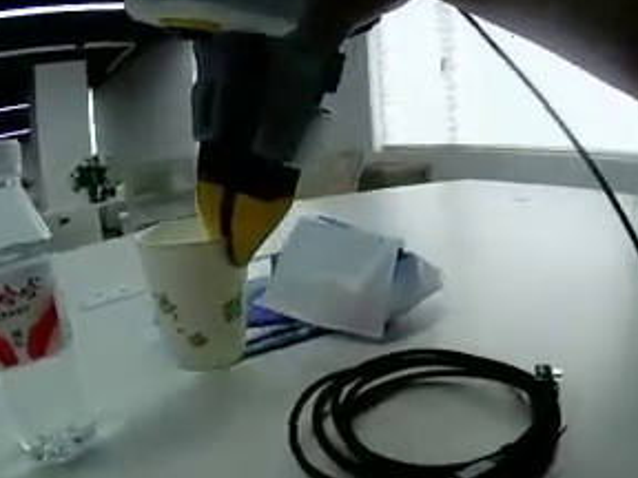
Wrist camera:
the spot at pixel (546, 85) distance from viewpoint (feet): 7
the spot at pixel (444, 184) distance from viewpoint (feet): 6
the spot at pixel (176, 96) distance from viewpoint (feet): 17
the spot at pixel (100, 390) distance from viewpoint (feet): 1
the spot at pixel (45, 162) distance from viewpoint (feet): 17
the spot at pixel (470, 29) distance from viewpoint (feet): 8
dist the spot at pixel (100, 390) to the spot at pixel (470, 29) (feet): 9
